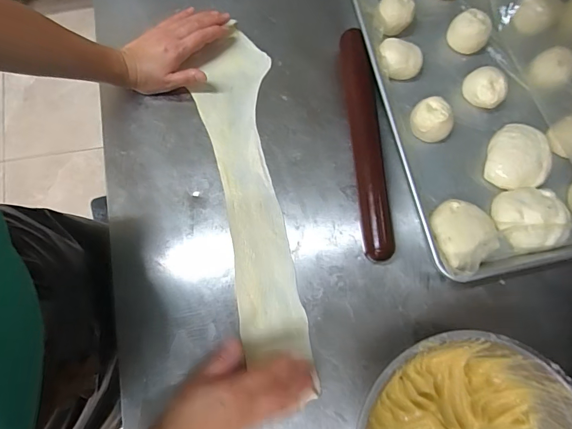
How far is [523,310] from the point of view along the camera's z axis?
48.4 centimetres

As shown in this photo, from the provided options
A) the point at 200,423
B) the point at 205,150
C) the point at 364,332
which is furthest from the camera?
the point at 205,150

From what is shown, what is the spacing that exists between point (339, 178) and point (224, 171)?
157 mm

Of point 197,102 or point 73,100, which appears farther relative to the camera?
point 73,100

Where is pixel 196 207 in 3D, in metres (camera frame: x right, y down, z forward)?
(-0.118, -0.009, 0.489)

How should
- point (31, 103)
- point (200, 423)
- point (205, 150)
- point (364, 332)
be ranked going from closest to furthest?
point (200, 423)
point (364, 332)
point (205, 150)
point (31, 103)

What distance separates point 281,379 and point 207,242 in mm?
188

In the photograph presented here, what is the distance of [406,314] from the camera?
1.530 feet

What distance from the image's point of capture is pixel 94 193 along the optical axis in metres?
1.391

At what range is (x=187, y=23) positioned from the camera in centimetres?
51.4

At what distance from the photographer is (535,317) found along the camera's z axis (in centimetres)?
48.3

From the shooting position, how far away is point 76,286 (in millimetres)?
433

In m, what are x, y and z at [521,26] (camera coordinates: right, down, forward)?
(0.354, -0.281, 0.555)

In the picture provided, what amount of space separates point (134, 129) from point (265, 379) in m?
0.370

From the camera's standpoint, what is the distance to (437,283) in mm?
478

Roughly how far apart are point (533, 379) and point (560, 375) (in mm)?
29

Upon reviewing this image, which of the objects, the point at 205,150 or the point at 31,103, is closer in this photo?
the point at 205,150

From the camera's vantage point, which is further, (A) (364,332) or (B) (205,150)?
(B) (205,150)

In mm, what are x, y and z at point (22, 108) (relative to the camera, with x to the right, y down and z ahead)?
(-1071, -432, 1502)

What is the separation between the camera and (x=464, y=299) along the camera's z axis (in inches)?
18.81

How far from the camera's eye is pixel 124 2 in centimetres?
58.3

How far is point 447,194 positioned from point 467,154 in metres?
0.069

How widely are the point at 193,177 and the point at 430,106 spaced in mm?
330
